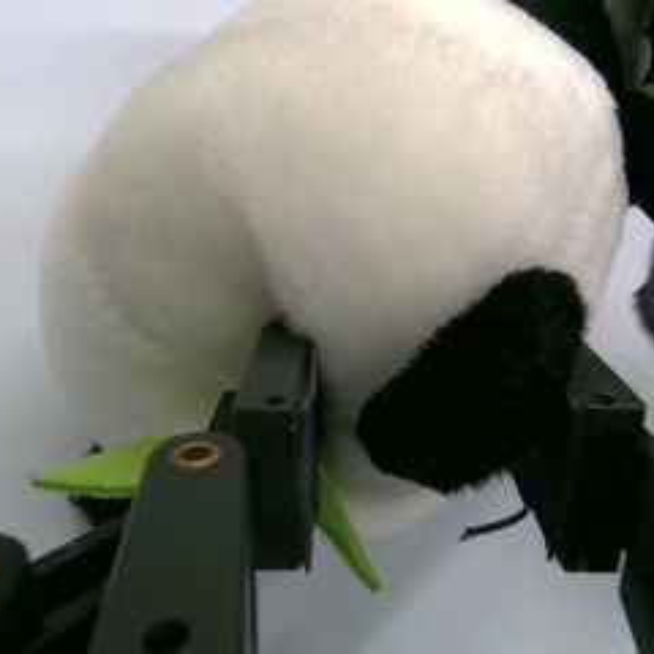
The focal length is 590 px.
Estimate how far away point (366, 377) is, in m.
0.092
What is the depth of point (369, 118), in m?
0.082
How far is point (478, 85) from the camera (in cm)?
8.4
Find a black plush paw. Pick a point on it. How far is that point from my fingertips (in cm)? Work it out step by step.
Where the fingertips would meet: at (410, 366), depth ≈ 11.4 cm
Black plush paw: at (478, 391), depth ≈ 8.0 cm
Ahead = object depth − fingertip depth = 8.0 − 11.4 = -3.4 cm
Right of the fingertips ≈ 0.6 cm
Down from the fingertips ≈ 0.1 cm
Straight-line distance = √(ahead² + right² + down²) = √((-3.4)² + 0.6² + 0.1²) = 3.5 cm
